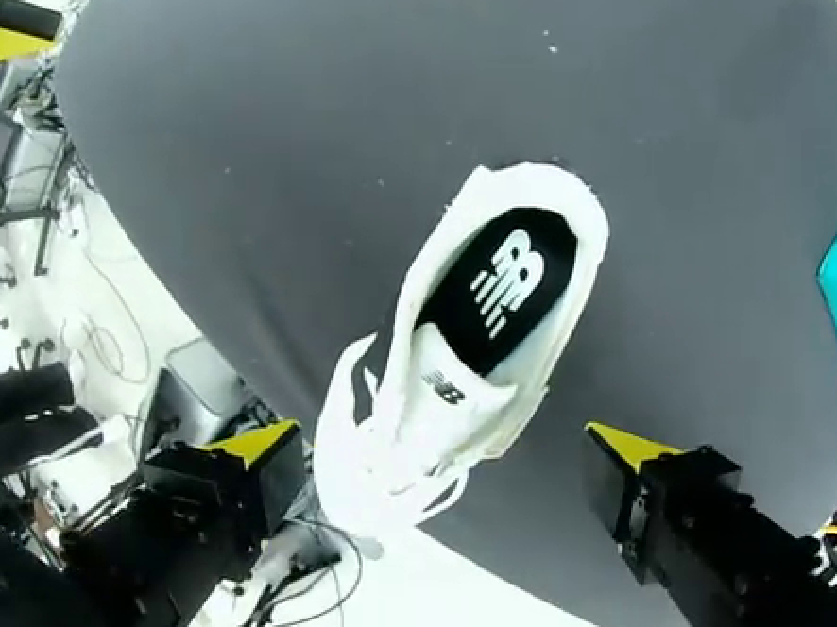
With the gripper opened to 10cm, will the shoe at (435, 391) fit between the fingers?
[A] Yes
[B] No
A

